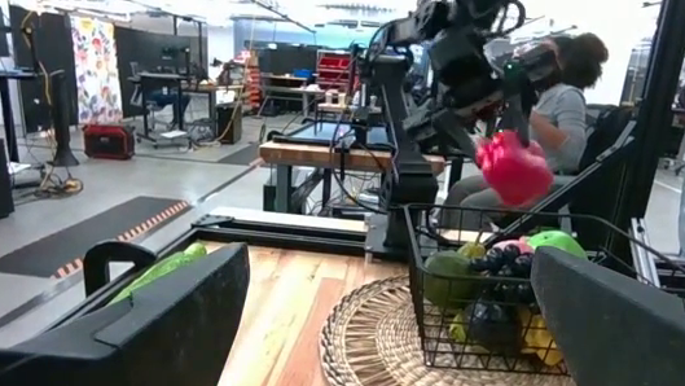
Q1. Which is the more faraway one, the spot at [328, 180] or the spot at [86, 114]? Answer in a sentence.
A1. Between the spot at [328, 180] and the spot at [86, 114], the object deeper in the scene is the spot at [86, 114].

Q2. In the actual world, the spot at [215, 3] is how far from the spot at [297, 144]? Answer in a sentence.
A2. The spot at [297, 144] lies at a distance from the spot at [215, 3] of about 4.2 m.

Q3. Checking: how far is the spot at [92, 52] from my camera right now? Answer in a sentence.
A3. The spot at [92, 52] appears at a camera distance of 5.0 m.

Q4. Can you tell how far the spot at [649, 147] is from the camera? Answer in a sentence.
A4. The estimated depth of the spot at [649, 147] from the camera is 0.6 m.

Q5. Pick the nearer of the spot at [215, 3] and the spot at [297, 144]. Answer in a sentence.
A5. Between the spot at [215, 3] and the spot at [297, 144], the one that comes first in depth is the spot at [297, 144].

Q6. Let me check the distance from the spot at [649, 147] to the spot at [86, 114]. Answer in a sentence.
A6. A string stretched from the spot at [649, 147] to the spot at [86, 114] would measure 5.6 m.

Q7. Length of the straight line joining the spot at [92, 52] and the spot at [328, 180]? Answer in a sentence.
A7. A string stretched from the spot at [92, 52] to the spot at [328, 180] would measure 4.1 m.

